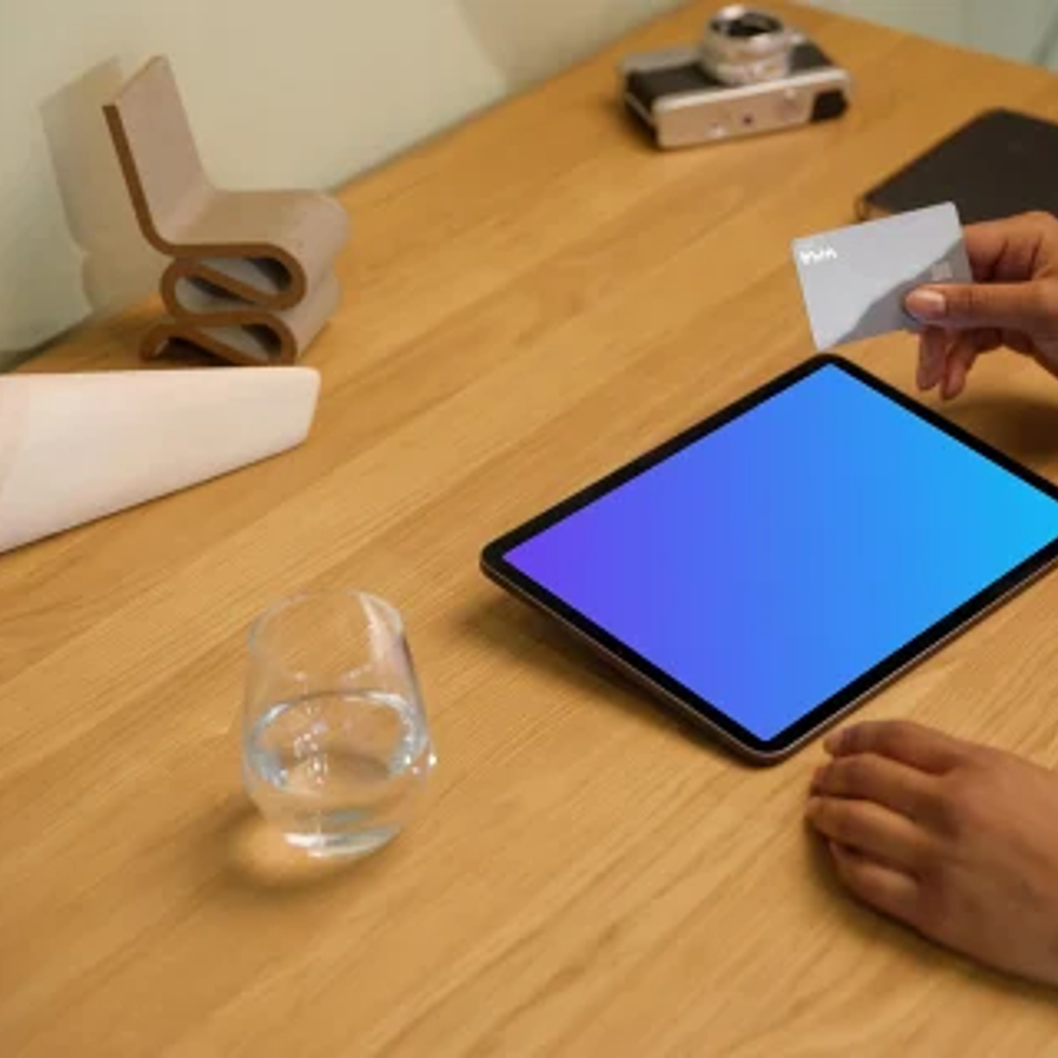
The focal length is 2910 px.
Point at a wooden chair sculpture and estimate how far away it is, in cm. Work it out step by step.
Pixel: (223, 239)
Opposite edges: (120, 94), (302, 352)
Span in pixels = √((302 − 120)² + (352 − 94)²) = 316 px
Actual span ≈ 15.9 cm
Distance = focal length × actual span ÷ span in pixels = 2910 × 15.9 ÷ 316 = 146.4 cm
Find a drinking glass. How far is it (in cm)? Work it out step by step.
Pixel: (332, 722)
Opposite edges: (325, 593), (342, 854)
Span in pixels = √((342 − 325)² + (854 − 593)²) = 262 px
Actual span ≈ 11.1 cm
Distance = focal length × actual span ÷ span in pixels = 2910 × 11.1 ÷ 262 = 123.3 cm
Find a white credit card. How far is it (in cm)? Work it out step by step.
Pixel: (877, 272)
Opposite edges: (808, 305), (960, 233)
Span in pixels = √((960 − 808)² + (305 − 233)²) = 168 px
Actual span ≈ 8.2 cm
Distance = focal length × actual span ÷ span in pixels = 2910 × 8.2 ÷ 168 = 142.0 cm
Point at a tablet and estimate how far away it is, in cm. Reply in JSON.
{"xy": [788, 550], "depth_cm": 133.4}
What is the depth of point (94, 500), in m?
1.383
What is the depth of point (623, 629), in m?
1.294
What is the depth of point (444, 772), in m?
1.250
